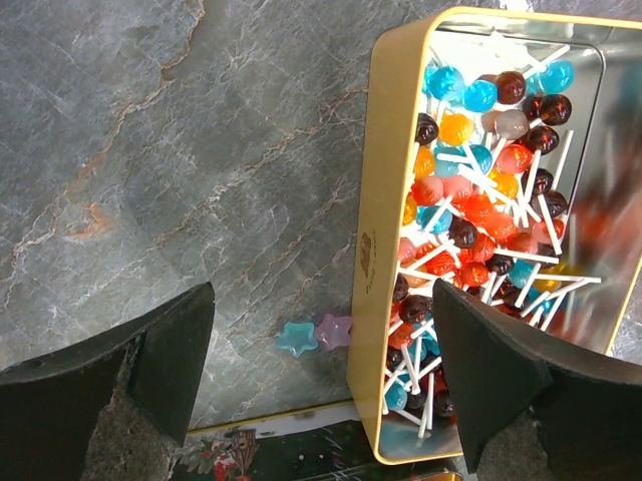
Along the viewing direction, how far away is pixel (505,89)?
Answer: Approx. 169 mm.
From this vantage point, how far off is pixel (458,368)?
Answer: Approx. 120 mm.
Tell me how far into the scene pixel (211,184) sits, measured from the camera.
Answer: Approx. 171 mm.
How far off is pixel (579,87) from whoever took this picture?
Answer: Approx. 187 mm.
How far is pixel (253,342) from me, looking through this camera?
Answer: Approx. 204 mm.
